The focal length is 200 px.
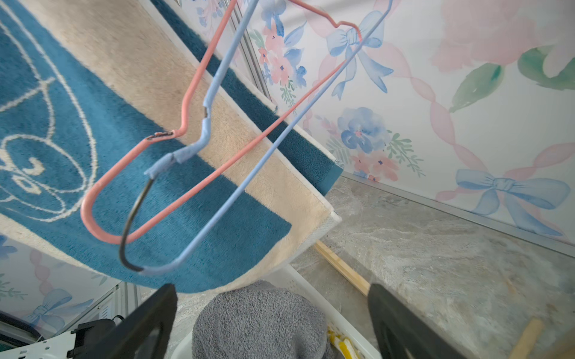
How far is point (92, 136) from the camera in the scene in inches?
5.20

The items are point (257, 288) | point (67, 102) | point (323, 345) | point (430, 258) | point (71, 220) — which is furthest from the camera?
point (430, 258)

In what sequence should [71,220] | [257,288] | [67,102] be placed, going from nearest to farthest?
[67,102] < [71,220] < [257,288]

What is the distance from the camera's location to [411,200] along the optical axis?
532mm

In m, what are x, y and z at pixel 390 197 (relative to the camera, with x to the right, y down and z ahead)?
(0.321, 0.045, 0.555)

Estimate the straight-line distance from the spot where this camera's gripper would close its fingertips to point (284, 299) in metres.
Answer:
0.224

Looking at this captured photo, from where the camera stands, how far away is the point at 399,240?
1.513ft

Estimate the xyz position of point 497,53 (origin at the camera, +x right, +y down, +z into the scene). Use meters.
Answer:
(0.340, -0.180, 0.307)

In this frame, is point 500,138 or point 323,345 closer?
point 323,345

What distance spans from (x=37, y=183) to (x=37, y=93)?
64 millimetres

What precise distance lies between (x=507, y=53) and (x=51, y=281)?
1134mm

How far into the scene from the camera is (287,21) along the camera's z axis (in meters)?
0.552

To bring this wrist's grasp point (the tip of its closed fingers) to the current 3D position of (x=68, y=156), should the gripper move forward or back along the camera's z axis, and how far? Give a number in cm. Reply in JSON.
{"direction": "forward", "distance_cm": 4.3}

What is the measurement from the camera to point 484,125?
36.6 cm

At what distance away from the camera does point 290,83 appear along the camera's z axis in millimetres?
678

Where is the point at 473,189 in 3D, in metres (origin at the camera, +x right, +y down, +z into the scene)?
(0.433, 0.020, 0.437)

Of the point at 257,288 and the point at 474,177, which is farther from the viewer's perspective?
the point at 474,177

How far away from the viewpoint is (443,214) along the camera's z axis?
468 mm

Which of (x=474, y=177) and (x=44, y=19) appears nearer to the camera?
(x=44, y=19)

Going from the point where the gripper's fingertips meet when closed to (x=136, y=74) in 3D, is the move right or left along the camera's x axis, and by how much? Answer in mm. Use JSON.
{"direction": "left", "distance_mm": 83}

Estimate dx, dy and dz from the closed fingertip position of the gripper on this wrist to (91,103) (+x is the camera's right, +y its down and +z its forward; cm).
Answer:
(-11.1, -9.4, 2.6)

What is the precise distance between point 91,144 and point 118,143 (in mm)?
20

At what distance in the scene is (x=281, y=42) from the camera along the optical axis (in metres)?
0.607

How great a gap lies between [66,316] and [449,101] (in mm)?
1156

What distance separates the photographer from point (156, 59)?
0.122 m

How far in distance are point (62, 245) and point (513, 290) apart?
0.624m

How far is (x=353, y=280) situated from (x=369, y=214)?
0.630ft
